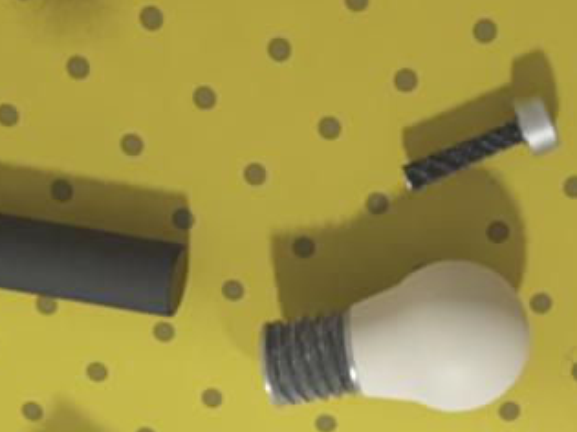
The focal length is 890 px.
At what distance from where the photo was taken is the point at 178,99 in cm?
17.4

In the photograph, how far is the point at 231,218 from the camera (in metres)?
0.18

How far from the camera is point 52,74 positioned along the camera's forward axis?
0.18 m

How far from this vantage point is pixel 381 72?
16.7 cm

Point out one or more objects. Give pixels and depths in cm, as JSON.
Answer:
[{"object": "bolt", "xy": [493, 141], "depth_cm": 15.9}, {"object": "battery", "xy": [44, 259], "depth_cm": 17.1}, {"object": "bulb", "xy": [405, 343], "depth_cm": 15.2}]

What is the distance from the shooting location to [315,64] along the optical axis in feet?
0.55

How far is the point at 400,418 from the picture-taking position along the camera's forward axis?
7.16 inches
